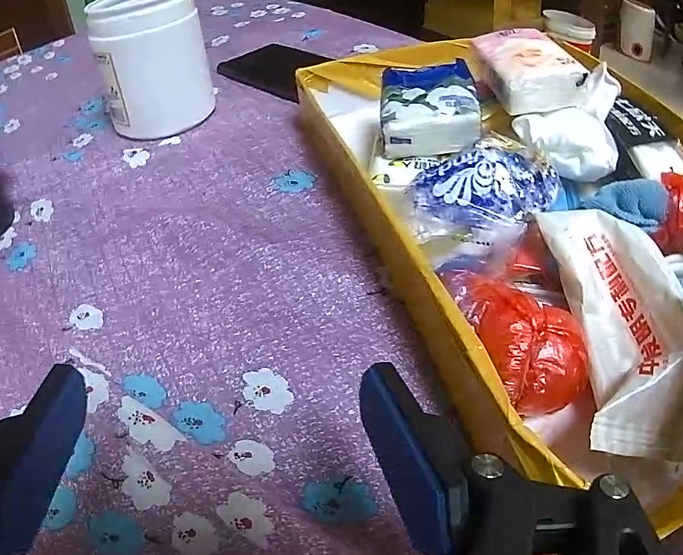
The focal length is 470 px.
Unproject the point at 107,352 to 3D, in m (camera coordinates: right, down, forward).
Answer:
(-0.102, 0.035, 0.191)

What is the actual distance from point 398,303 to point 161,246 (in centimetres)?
12.7

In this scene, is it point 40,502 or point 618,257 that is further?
point 618,257

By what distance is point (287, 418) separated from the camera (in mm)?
174

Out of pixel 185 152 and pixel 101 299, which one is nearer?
pixel 101 299

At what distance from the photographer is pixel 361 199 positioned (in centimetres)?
22.8

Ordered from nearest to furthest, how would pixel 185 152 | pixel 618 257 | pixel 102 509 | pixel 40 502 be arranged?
pixel 40 502, pixel 102 509, pixel 618 257, pixel 185 152

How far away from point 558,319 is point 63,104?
0.46m

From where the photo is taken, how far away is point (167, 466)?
0.505 ft

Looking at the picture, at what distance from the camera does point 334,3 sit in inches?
111.66

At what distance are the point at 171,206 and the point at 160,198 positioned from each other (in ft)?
0.04

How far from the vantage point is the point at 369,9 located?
8.678 feet

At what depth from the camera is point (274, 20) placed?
1.705 feet

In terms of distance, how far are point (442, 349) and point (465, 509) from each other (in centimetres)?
10.1

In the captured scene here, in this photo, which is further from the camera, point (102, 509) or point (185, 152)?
point (185, 152)

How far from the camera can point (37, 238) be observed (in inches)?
9.69

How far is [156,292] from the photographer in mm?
218

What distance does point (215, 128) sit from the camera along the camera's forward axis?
13.04 inches

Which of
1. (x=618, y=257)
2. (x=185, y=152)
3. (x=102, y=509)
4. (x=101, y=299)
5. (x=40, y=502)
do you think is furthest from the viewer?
(x=185, y=152)

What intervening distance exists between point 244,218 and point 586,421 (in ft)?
0.65

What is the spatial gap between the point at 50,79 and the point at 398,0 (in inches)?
105.94

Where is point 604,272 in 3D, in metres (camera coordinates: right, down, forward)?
(0.112, 0.000, 0.178)

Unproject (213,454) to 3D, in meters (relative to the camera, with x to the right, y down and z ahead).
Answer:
(-0.043, 0.065, 0.159)
